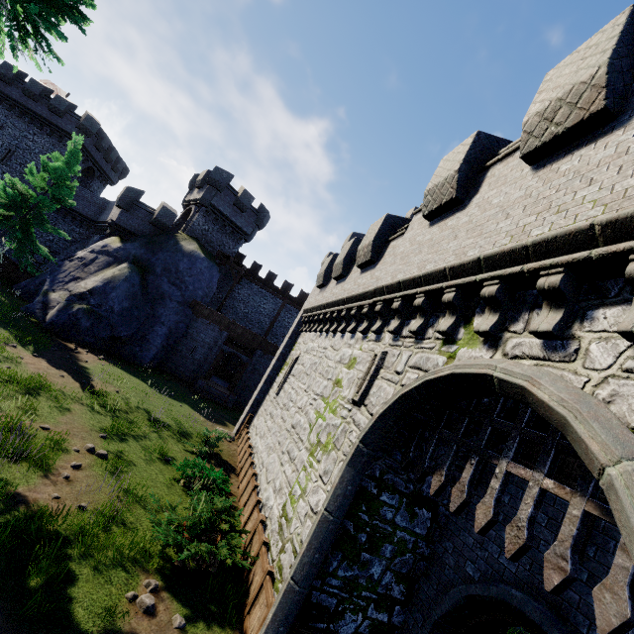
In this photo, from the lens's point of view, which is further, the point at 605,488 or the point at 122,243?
the point at 122,243

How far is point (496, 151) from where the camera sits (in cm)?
756

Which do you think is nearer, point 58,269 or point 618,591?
point 618,591

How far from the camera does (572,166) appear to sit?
4684 millimetres

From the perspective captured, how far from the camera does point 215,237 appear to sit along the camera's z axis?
30000 millimetres

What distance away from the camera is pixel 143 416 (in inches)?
558

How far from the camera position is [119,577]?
6.31 metres

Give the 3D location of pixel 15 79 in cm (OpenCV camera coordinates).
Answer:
(-2996, -2356, 3148)

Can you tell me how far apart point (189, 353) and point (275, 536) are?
1928cm

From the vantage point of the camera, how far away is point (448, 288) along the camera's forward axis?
617cm

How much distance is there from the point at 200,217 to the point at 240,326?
1105cm

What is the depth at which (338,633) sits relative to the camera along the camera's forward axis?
6.23m

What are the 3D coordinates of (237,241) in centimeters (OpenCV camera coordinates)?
(-788, -749, 3134)

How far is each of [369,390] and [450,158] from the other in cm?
621

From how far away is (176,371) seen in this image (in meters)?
24.6

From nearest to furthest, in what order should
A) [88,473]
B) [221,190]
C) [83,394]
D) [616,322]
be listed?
[616,322]
[88,473]
[83,394]
[221,190]

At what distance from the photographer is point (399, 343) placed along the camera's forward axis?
7.55m

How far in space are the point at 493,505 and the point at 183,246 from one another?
27043mm

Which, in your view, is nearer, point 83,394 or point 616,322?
point 616,322

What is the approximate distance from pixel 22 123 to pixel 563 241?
4696cm

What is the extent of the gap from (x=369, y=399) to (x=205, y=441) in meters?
9.86

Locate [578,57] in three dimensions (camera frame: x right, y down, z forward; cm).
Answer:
(421, -418, 512)

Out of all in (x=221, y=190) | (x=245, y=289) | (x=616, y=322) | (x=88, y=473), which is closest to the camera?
(x=616, y=322)
